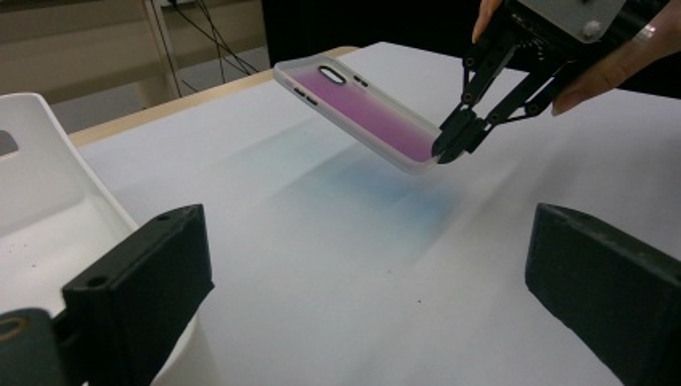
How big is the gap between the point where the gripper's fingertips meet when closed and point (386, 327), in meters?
0.12

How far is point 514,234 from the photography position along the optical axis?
268mm

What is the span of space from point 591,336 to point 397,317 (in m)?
0.14

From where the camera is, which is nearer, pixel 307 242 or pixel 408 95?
pixel 307 242

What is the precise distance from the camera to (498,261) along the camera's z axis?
0.809 ft

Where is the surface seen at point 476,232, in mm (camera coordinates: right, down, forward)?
(105, 30, 270)

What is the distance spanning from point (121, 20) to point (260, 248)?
156.2 centimetres

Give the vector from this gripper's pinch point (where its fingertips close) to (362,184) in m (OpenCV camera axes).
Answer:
(0.010, -0.016, 0.207)

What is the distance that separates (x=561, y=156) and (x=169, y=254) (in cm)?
39.0

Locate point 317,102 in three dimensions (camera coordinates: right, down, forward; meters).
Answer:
(-0.018, -0.069, 0.265)

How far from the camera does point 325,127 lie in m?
0.41

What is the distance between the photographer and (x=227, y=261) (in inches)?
9.74

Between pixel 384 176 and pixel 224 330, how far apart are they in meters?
0.20

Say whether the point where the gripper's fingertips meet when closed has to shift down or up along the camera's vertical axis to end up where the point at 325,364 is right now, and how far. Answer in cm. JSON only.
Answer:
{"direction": "down", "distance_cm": 8.5}

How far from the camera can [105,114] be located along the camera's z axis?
2.00 meters

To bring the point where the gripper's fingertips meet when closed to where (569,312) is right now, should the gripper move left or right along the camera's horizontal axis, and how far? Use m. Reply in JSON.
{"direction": "right", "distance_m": 0.043}

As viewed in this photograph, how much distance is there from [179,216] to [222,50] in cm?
183.2

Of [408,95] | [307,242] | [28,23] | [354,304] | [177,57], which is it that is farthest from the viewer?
[177,57]

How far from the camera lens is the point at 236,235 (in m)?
0.27

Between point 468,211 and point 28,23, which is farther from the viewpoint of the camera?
point 28,23

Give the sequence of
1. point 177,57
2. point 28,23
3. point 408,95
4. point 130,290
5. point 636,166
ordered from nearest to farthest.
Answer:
point 130,290 < point 636,166 < point 408,95 < point 28,23 < point 177,57

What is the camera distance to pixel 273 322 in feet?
0.69

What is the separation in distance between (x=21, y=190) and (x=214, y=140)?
17.0 cm

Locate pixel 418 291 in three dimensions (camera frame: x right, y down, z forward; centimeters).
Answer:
(5.1, 6.4, 22.6)

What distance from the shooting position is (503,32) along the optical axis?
0.21m

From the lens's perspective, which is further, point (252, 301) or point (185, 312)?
point (252, 301)

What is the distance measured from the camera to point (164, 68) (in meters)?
1.57
